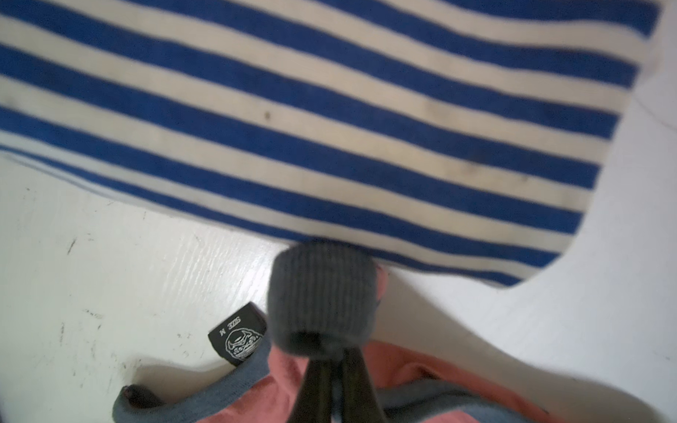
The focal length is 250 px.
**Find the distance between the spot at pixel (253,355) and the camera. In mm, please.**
About 157 mm.

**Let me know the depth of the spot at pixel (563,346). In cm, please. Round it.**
About 14 cm.

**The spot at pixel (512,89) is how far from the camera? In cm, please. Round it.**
About 6 cm.

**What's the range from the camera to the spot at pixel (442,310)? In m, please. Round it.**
About 0.15 m.

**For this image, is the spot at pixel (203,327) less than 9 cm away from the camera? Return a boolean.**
False

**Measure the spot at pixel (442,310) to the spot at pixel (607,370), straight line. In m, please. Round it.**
About 0.10 m.

